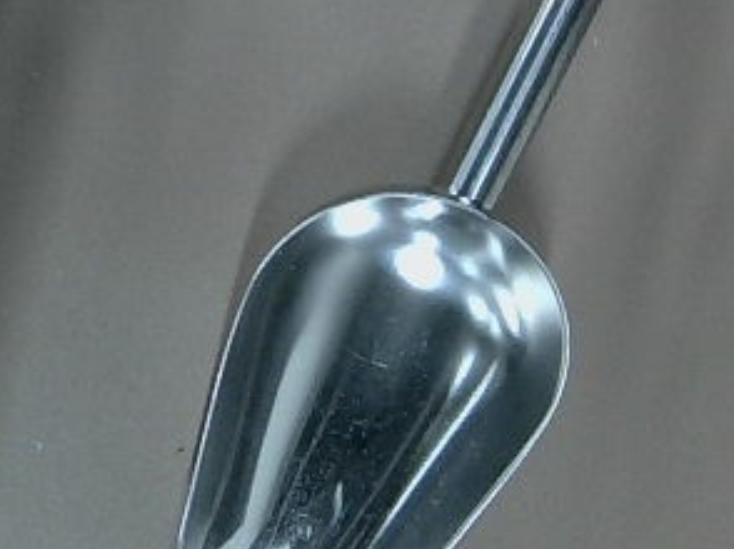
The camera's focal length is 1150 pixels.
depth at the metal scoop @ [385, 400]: 14.4 inches
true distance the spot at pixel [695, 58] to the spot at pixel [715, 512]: 5.9 inches
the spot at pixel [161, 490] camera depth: 14.9 inches
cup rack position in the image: No cup rack in view
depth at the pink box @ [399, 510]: Can't see any pink box
